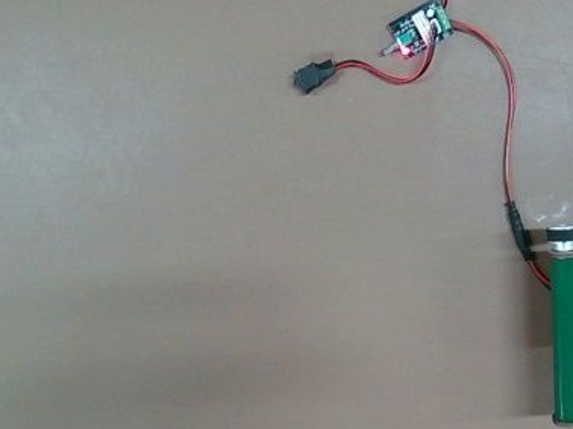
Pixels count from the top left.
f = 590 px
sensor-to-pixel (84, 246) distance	0.605 meters.
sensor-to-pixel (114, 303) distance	0.606 meters.
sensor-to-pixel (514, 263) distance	0.540 meters.
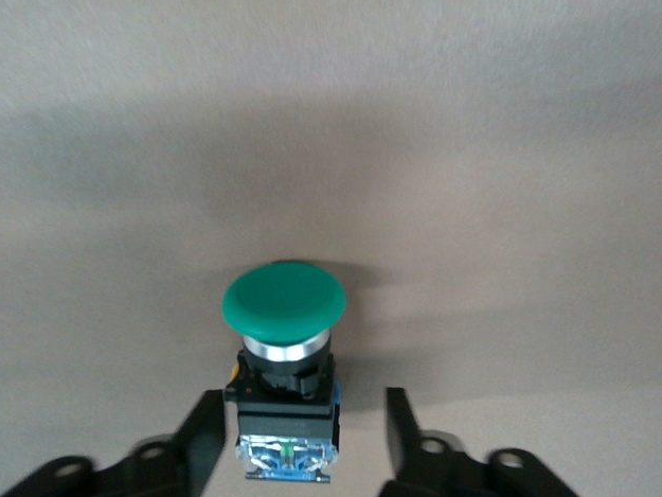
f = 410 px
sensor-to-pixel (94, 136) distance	0.130 meters.
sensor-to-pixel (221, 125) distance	0.127 meters.
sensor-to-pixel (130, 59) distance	0.121 meters.
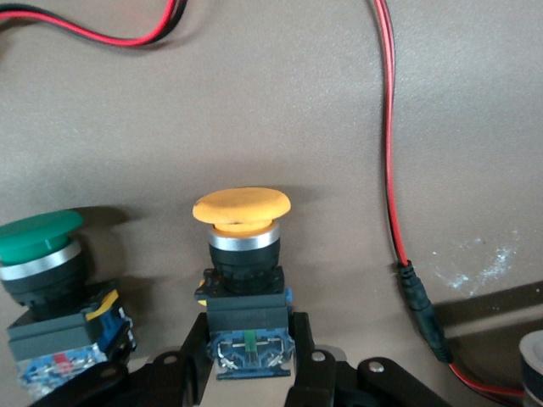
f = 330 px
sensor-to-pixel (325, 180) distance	0.153 meters.
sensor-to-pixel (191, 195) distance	0.152 meters.
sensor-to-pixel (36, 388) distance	0.139 meters.
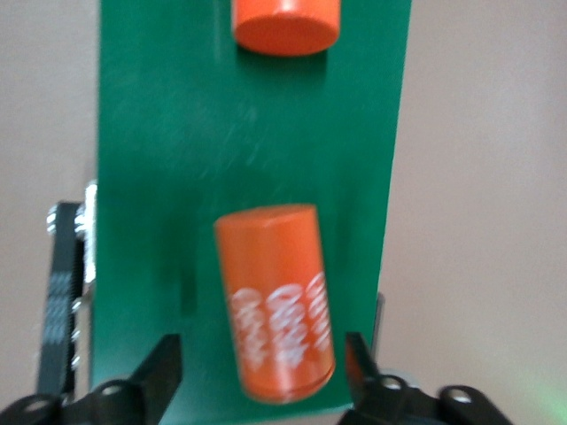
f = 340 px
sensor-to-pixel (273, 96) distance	0.167 meters.
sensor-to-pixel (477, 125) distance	0.289 meters.
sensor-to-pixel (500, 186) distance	0.304 meters.
